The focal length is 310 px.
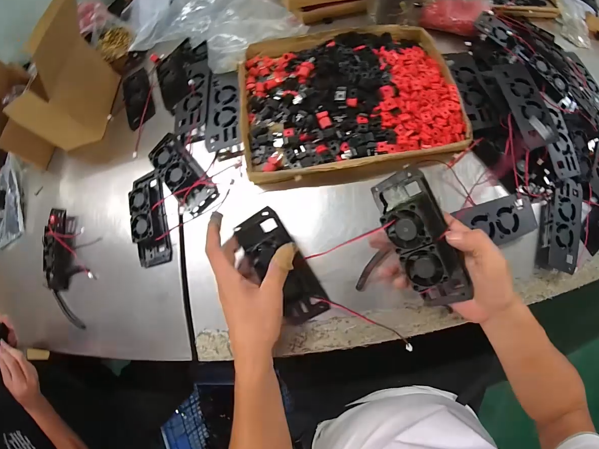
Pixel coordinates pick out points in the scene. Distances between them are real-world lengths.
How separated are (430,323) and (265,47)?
486 mm

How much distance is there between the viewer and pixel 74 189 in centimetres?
47.9

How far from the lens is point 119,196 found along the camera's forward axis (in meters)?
0.451

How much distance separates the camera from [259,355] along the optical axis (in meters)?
0.295

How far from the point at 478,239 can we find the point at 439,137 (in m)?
0.188

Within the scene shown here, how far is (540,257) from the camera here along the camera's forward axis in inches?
13.62

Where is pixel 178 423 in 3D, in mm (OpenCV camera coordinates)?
(-430, 654, 824)

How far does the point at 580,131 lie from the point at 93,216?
0.807 meters

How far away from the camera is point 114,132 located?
0.485m

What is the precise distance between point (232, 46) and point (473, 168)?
40.3 cm

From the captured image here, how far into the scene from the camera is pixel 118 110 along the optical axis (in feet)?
1.611

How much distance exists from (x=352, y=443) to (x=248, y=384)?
19.4 centimetres

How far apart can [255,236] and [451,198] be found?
0.841ft

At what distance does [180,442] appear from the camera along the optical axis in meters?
0.794

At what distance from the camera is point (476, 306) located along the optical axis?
0.266 metres

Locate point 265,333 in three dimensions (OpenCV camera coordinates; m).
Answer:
(-0.036, 0.110, 0.301)

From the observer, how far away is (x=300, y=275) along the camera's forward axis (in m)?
0.349

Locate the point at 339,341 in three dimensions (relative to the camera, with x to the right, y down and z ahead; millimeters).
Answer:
(47, 144, 361)
